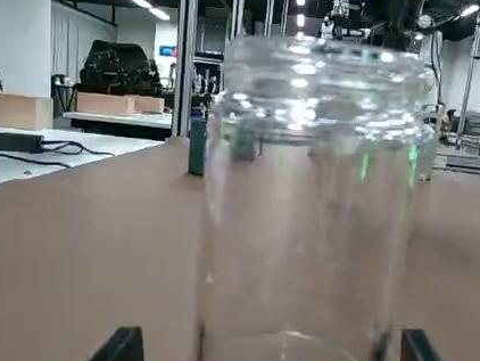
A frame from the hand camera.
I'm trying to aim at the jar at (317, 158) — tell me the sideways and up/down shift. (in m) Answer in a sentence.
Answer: Correction is 0.013m right and 0.065m up.
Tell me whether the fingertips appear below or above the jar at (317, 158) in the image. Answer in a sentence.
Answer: In the image, the fingertips are below the jar at (317, 158).
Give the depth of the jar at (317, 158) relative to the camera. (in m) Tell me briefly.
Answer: Close to 0.097m.
